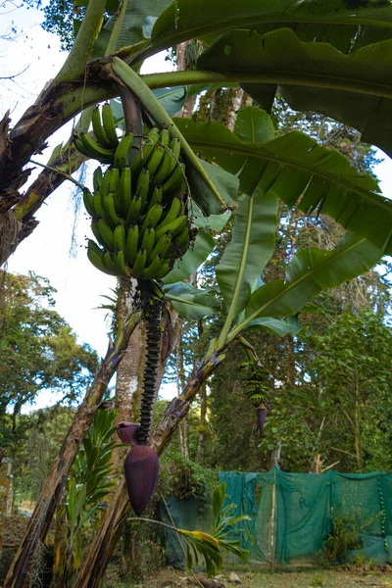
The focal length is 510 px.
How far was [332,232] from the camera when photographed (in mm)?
11906

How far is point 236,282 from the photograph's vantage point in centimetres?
417

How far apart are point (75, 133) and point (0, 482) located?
4064 mm

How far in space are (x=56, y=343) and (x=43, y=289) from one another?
182cm

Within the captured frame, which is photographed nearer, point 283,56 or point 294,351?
point 283,56

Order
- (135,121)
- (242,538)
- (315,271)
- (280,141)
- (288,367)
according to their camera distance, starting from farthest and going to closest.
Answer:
(288,367) → (242,538) → (315,271) → (280,141) → (135,121)

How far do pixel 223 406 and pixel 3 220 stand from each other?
12.0 meters

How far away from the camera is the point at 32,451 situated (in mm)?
5457

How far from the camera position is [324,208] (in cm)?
298

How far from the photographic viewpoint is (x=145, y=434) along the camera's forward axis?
5.82 ft

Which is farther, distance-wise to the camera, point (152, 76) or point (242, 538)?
point (242, 538)

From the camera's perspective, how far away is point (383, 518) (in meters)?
9.05

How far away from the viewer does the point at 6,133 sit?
185cm

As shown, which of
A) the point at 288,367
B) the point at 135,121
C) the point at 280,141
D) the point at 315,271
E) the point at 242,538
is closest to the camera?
the point at 135,121

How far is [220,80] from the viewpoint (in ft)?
7.21

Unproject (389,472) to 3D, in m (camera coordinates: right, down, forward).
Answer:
(3.71, 3.43, 9.76)

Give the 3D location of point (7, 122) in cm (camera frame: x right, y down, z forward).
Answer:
(-69, -63, 187)

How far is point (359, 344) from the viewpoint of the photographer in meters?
8.46

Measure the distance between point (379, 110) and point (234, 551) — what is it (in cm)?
473

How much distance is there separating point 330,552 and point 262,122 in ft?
27.0

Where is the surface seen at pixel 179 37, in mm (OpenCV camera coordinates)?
(-66, -1049, 2084)

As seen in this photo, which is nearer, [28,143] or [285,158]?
[28,143]

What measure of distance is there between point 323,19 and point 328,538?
913 cm
